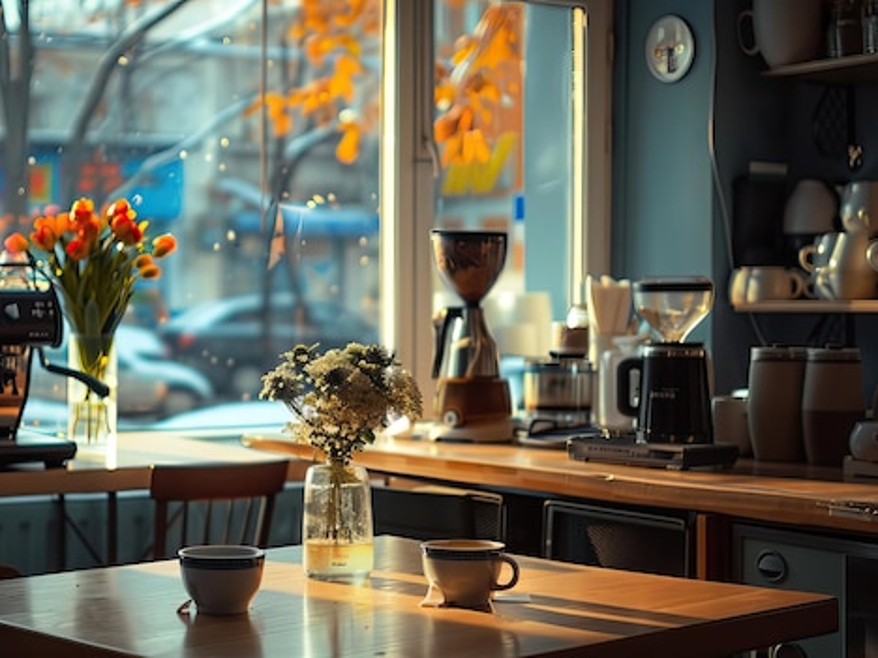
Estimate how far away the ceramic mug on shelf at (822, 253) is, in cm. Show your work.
Endpoints: (799, 265), (841, 233)
Actual size: about 13.8 cm
Size in pixels = sqrt((841 - 799)^2 + (265 - 233)^2) = 53 px
Focal length: about 1650 px
Distance from the camera = focal length * actual size / size in pixels = 1650 * 13.8 / 53 = 429.6 cm
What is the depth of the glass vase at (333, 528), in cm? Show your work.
Endpoints: (336, 462), (339, 579)
Actual size: about 16.2 cm
Size in pixels = sqrt((339 - 336)^2 + (579 - 462)^2) = 117 px
Distance from the camera = focal length * actual size / size in pixels = 1650 * 16.2 / 117 = 228.5 cm
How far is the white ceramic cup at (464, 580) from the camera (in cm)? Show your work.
Endpoints: (423, 574), (520, 574)
Actual size: about 12.1 cm
Size in pixels = 520 - 423 = 97 px
Distance from the camera = focal length * actual size / size in pixels = 1650 * 12.1 / 97 = 205.8 cm
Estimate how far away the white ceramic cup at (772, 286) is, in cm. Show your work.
Endpoints: (728, 288), (806, 279)
Actual size: about 20.8 cm
Size in pixels = sqrt((806 - 728)^2 + (288 - 279)^2) = 79 px
Distance from the camera = focal length * actual size / size in pixels = 1650 * 20.8 / 79 = 434.4 cm
